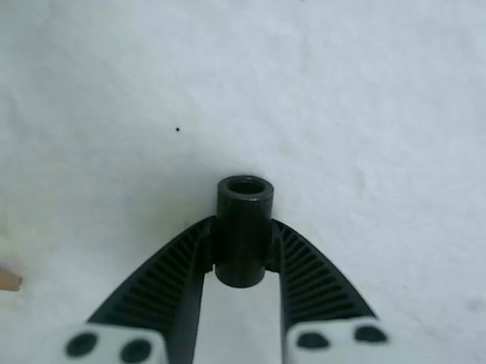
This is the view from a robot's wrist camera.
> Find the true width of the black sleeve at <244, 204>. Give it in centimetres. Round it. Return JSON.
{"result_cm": 2}
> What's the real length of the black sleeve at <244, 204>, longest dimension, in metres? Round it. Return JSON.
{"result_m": 0.05}
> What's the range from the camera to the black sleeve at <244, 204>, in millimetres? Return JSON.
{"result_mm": 123}
